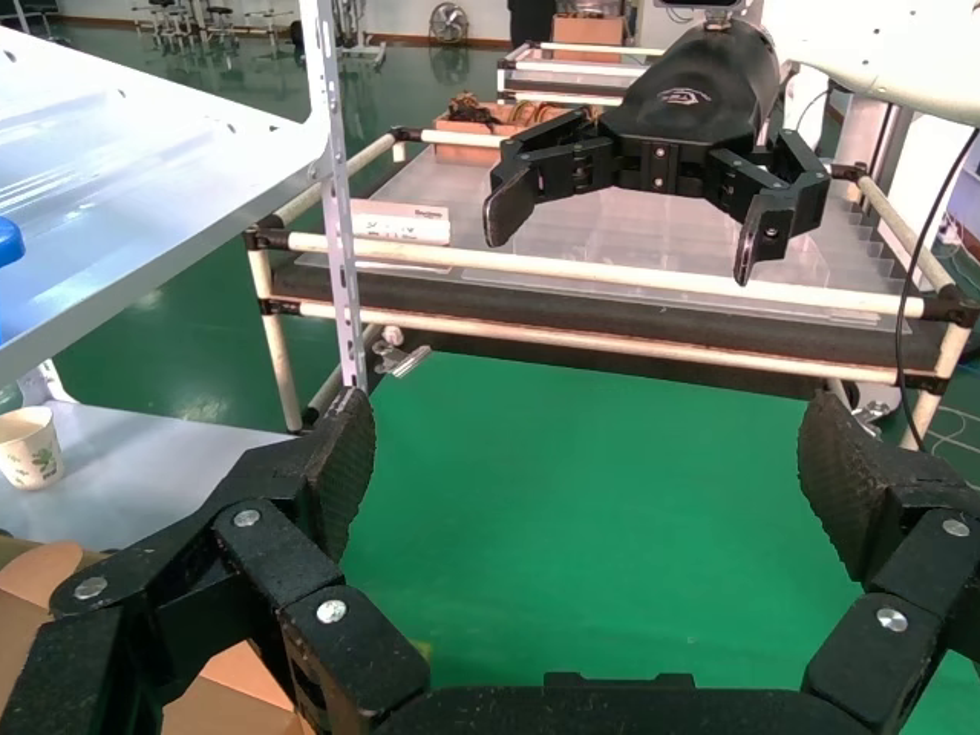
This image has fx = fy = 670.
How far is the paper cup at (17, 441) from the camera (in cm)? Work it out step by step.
True span ≈ 9.0 cm
Opposite edges: (10, 412), (29, 488)
Apparent span = √((29 - 10)² + (488 - 412)²) = 78 px
Depth = focal length × true span / apparent span = 670 × 9.0 / 78 = 77.3 cm
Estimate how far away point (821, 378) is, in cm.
101.3
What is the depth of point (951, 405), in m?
2.132
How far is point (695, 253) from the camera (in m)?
1.122
